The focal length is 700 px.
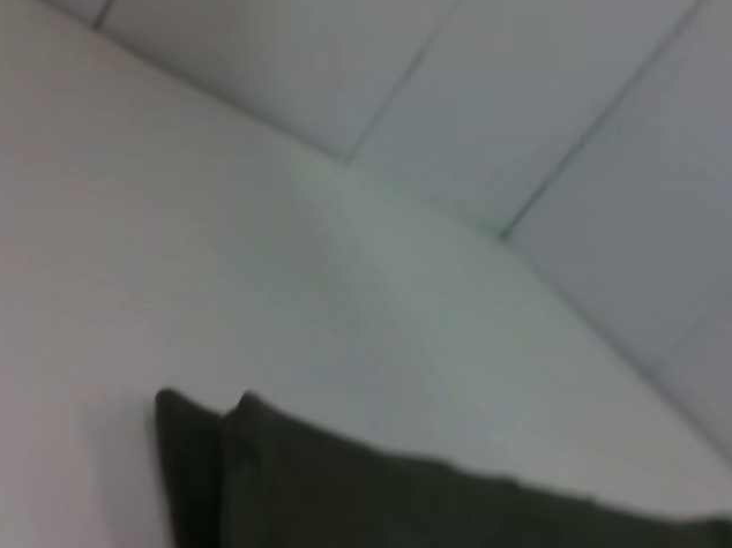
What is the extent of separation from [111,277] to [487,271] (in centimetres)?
72.0

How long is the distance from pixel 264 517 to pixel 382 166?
83.5 cm

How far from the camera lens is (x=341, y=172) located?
1040 millimetres

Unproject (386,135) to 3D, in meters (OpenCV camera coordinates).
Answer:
(0.031, -0.212, 1.079)

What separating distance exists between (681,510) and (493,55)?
68.2cm

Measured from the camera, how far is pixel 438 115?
1.093 m

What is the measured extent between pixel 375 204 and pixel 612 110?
0.490 meters

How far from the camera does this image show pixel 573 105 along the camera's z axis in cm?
117.9

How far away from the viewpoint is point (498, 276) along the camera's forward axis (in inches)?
42.86

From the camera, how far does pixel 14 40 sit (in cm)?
68.4

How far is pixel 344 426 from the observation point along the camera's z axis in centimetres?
45.1

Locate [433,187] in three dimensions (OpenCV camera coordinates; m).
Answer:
(0.112, -0.144, 1.171)

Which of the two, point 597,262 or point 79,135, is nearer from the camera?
point 79,135

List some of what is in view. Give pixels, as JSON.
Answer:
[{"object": "shirt", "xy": [400, 504]}]

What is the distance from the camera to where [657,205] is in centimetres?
111.0

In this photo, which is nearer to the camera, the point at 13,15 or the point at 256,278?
the point at 256,278

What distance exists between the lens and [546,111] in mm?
1167

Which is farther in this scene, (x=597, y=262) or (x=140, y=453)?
(x=597, y=262)
